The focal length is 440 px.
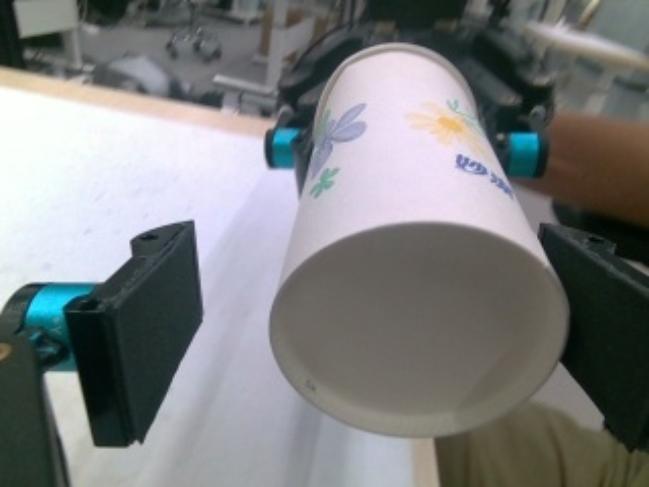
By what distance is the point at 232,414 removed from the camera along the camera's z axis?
0.21 m

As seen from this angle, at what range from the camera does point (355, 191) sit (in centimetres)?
7.7

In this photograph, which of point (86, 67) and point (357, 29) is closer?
point (357, 29)

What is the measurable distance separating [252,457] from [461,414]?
126 mm

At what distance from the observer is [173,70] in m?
2.72

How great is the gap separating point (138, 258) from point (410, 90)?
0.08m

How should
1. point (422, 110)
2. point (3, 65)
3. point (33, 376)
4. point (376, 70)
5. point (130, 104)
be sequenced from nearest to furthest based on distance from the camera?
point (33, 376), point (422, 110), point (376, 70), point (130, 104), point (3, 65)

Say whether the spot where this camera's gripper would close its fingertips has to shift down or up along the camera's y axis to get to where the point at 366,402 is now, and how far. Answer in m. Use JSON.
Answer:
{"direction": "down", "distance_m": 0.029}

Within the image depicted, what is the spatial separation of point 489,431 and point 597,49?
260.8 centimetres

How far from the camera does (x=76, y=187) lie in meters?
0.35

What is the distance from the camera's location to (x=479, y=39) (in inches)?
7.59

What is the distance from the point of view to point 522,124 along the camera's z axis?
17.0 centimetres

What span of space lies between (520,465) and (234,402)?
214 mm

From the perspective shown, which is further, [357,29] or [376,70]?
[357,29]

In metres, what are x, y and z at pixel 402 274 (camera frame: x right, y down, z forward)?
(0.013, 0.005, 0.073)

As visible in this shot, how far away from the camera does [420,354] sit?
0.08m

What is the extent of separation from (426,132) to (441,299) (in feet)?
0.11

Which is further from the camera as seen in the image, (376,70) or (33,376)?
(376,70)

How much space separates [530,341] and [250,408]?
0.546 feet

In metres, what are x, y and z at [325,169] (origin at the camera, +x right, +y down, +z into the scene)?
(0.000, -0.015, 0.092)

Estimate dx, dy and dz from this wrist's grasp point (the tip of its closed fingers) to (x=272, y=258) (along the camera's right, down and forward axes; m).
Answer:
(-0.047, 0.003, 0.204)

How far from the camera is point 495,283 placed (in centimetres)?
7.3

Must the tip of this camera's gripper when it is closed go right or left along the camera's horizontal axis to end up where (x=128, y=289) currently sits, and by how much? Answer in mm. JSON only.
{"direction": "left", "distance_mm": 43}

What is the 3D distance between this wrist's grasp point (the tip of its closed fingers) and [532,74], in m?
0.13

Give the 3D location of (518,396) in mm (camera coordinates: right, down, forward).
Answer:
(36, 29, 82)

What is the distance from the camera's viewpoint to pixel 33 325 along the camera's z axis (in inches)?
3.00

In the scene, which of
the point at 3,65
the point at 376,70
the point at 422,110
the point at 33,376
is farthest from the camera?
the point at 3,65
